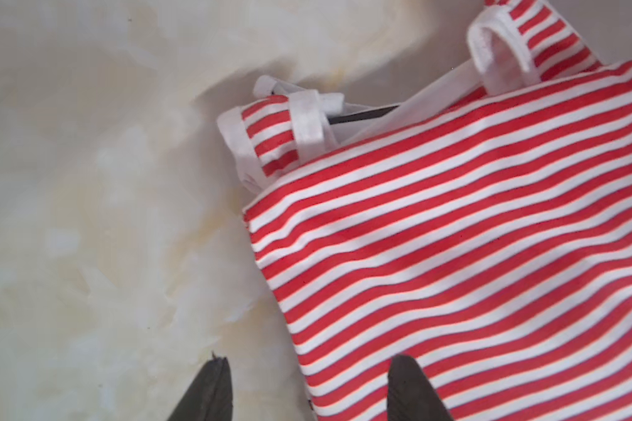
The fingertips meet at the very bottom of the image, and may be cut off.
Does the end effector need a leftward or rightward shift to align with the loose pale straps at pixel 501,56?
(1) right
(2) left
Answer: 1
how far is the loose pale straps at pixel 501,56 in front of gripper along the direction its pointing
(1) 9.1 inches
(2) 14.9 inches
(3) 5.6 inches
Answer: 3
